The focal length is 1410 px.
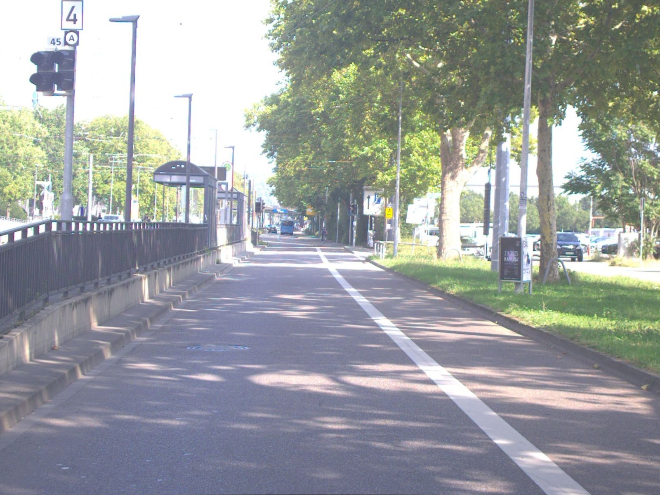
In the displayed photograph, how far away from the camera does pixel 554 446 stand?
982 centimetres

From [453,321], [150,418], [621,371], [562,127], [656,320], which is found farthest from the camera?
[562,127]

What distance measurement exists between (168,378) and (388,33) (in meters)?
24.9

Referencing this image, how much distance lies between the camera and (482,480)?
28.0 ft

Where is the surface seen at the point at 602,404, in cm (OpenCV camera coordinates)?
(235, 135, 1226)

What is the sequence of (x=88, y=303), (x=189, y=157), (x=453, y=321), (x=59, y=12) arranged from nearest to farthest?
(x=88, y=303), (x=59, y=12), (x=453, y=321), (x=189, y=157)

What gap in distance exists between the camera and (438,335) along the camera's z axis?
19.6 metres

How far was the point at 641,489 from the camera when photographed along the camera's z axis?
27.2 ft

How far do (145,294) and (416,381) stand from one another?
10.4 meters

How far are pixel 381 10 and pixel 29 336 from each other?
2294 cm

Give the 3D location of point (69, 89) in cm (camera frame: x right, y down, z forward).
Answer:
(-342, -207, 1849)

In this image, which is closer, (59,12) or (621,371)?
(621,371)

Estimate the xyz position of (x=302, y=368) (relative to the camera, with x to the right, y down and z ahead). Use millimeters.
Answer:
(-295, 1288, 15157)

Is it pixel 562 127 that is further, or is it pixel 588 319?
pixel 562 127

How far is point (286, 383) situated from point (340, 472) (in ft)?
15.1

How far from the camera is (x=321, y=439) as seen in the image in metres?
10.1

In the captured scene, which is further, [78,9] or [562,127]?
[562,127]

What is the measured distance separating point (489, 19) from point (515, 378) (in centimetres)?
2422

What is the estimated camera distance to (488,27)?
1445 inches

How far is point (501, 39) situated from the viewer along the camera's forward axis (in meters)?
32.1

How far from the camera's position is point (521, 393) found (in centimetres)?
1289

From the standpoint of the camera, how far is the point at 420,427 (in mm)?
10694

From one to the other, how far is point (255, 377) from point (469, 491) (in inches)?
244
